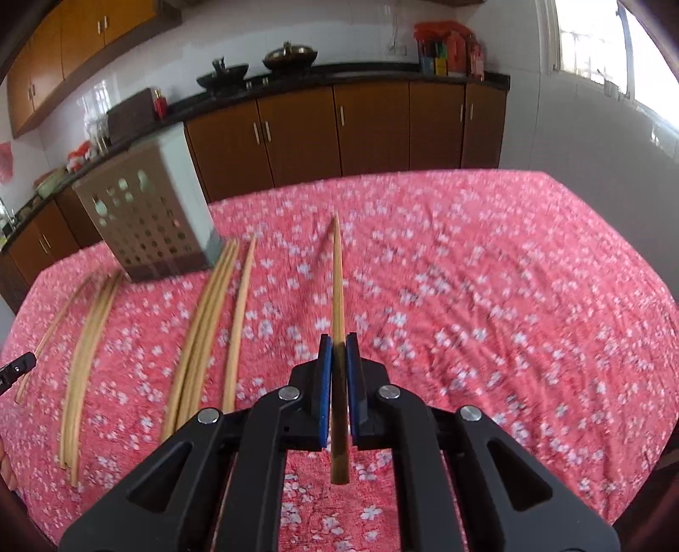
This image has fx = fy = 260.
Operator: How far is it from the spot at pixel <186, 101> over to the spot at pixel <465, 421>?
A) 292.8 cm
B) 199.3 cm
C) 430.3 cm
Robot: B) 199.3 cm
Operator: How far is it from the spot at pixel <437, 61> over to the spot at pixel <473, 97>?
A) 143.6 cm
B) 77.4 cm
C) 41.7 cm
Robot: C) 41.7 cm
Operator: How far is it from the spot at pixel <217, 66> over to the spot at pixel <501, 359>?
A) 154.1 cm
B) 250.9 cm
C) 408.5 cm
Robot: A) 154.1 cm
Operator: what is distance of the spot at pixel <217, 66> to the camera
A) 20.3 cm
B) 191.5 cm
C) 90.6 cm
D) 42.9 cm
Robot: C) 90.6 cm
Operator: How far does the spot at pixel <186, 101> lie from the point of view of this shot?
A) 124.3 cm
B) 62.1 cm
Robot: A) 124.3 cm
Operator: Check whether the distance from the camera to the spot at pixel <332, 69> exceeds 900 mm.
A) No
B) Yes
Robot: B) Yes
